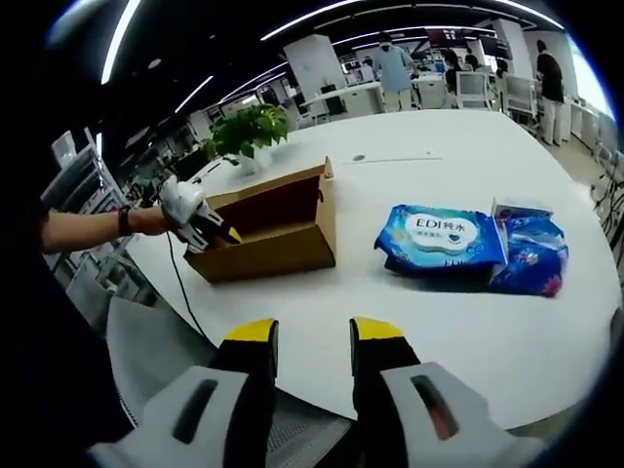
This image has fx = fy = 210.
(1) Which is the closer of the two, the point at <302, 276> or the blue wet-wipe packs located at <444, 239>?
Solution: blue wet-wipe packs located at <444, 239>
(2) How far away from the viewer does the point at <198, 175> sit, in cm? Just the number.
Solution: 152.3
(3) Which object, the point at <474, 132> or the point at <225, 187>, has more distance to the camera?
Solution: point at <225, 187>
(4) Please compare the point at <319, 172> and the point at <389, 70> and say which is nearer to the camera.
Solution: point at <319, 172>
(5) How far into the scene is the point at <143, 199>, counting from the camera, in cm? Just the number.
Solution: 375.2
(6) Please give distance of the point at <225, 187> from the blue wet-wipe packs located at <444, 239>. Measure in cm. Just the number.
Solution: 88.2
